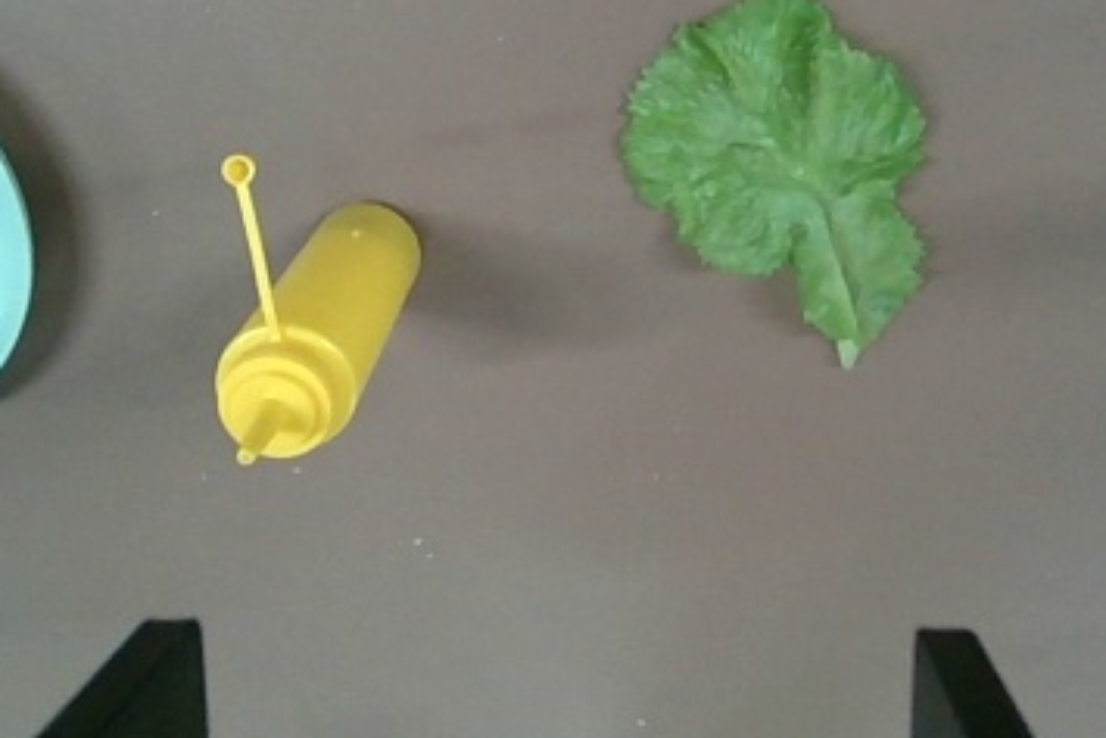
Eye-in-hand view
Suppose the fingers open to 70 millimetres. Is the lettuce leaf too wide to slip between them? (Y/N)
Y
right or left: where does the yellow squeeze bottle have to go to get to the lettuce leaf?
right
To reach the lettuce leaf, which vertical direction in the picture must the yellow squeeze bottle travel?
up
